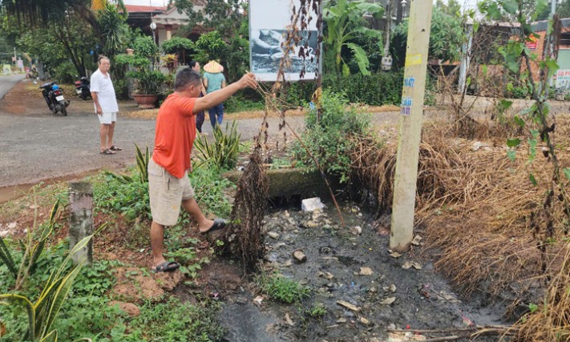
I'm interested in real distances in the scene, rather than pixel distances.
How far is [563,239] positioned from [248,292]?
237 cm

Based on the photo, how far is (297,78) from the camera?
7703mm

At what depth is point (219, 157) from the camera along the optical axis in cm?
548

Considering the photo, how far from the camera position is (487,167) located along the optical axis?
4895 mm

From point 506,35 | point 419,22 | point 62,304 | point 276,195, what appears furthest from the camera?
point 506,35

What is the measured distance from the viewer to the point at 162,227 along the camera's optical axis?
3.43m

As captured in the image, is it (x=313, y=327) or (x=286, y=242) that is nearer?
(x=313, y=327)

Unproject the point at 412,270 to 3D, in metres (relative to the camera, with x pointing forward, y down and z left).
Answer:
(4.07, 0.95, -1.21)

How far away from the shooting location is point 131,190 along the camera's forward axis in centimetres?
425

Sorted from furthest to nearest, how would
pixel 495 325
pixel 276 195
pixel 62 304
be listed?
pixel 276 195
pixel 495 325
pixel 62 304

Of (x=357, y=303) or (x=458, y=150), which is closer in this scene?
(x=357, y=303)

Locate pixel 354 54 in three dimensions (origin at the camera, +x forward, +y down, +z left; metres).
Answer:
(14.25, -3.88, -2.33)

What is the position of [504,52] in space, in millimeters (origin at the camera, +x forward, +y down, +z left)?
(2668, -741, -1371)

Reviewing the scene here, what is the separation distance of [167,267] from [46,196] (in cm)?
214

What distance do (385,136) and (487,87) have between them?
1.83 m

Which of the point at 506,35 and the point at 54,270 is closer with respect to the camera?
the point at 54,270

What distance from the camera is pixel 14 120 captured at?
36.7 feet

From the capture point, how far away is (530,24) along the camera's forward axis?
273cm

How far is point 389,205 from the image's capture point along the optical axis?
5.12 metres

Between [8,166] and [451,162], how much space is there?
604 cm

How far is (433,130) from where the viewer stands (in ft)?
19.2

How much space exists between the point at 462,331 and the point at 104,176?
409 centimetres

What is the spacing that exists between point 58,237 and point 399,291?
3.04m
